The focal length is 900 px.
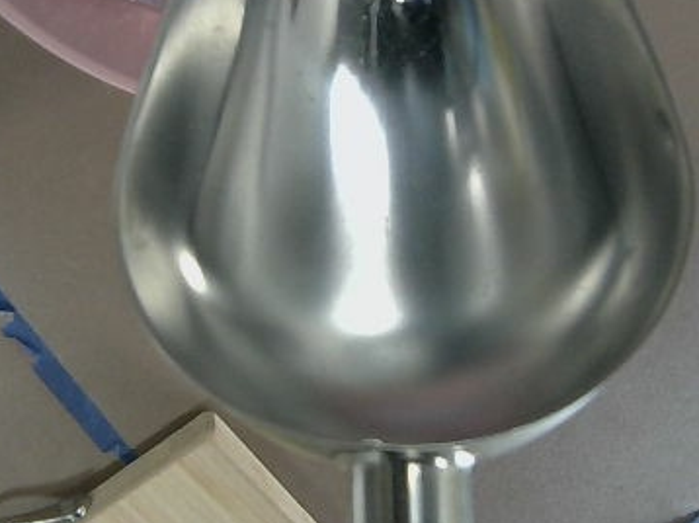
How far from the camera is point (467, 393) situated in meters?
0.12

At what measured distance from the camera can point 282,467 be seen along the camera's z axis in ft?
1.28

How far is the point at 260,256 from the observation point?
0.12 metres

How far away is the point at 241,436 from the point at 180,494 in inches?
1.31

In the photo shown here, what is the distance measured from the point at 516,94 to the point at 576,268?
0.081ft

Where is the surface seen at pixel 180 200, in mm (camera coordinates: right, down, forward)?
(-23, -9, 124)

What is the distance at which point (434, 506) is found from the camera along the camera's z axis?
114 mm

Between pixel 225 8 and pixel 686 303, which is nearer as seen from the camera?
pixel 225 8

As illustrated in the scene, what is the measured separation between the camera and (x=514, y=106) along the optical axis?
4.77 inches

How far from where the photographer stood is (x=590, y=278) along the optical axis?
0.12m

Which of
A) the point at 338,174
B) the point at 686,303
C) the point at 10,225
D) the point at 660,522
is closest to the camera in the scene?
the point at 338,174

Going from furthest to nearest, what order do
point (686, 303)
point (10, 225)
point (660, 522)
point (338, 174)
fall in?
point (660, 522) > point (686, 303) > point (10, 225) > point (338, 174)

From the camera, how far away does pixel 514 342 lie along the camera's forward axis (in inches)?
4.74

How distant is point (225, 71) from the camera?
4.81 inches

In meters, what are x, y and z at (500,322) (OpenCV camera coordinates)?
(0.020, 0.008, 0.120)

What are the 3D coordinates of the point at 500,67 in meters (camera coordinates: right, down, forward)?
(0.020, -0.026, 0.121)

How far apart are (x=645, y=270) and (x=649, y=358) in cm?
29.6

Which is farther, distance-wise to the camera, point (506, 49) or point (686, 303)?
point (686, 303)

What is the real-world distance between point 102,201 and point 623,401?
245mm

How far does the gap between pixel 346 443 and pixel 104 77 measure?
13.5 cm

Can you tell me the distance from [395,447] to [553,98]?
52 mm

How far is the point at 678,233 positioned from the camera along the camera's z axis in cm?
13.2

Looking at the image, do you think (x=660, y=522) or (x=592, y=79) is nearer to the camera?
(x=592, y=79)
